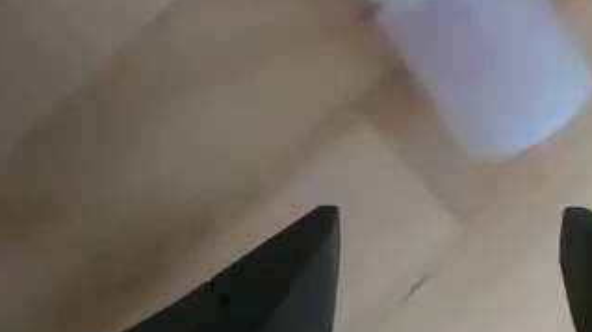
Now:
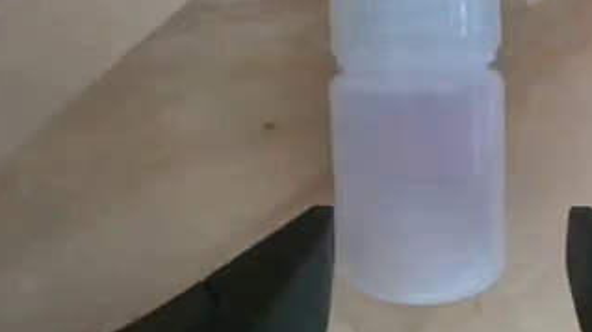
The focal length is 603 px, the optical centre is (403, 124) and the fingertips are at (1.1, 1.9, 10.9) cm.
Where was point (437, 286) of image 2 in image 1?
[528, 129]
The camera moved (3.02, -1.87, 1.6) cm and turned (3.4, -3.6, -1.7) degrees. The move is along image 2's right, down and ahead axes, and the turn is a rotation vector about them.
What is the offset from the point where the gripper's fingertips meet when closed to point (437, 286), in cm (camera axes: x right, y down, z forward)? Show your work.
Match in image 1: (528, 129)
Lens distortion: small
Without the rotation = (528, 129) rotated by (-3.4, 3.6, 1.7) degrees = (568, 170)
Disparity in x = 568 - 437 = 131 px
Pixels from centre = 568 - 403 = 165 px
Depth = (focal length * move right - pixels from centre * move ahead) / disparity = (603 * 3.02 - 165 * 1.6) / 131 = (1821.06 - 264) / 131 = 1557.06 / 131 = 11.9 cm
Right of the camera = (x - centre x) * depth / focal length = (437 - 403) * 11.9 / 603 = 0.7 cm
Down from the camera = (y - centre y) * depth / focal length = (286 - 124) * 11.9 / 603 = 3.2 cm
From the fingertips = (right, down, depth) - fingertips = (0.7, 3.2, 11.9) - (1.1, 1.9, 10.9) = (-0.4, 1.3, 1.0) cm
Between the fingers? maybe
